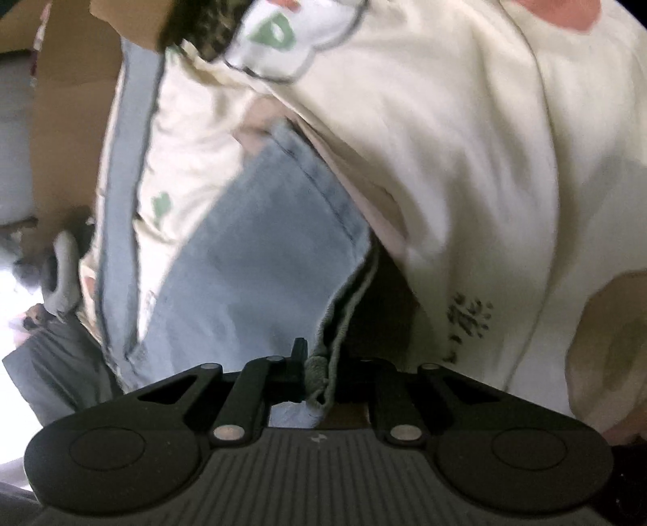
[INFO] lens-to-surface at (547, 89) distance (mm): 90
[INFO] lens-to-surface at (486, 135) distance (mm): 116
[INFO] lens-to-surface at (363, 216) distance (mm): 167
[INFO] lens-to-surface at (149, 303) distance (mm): 453
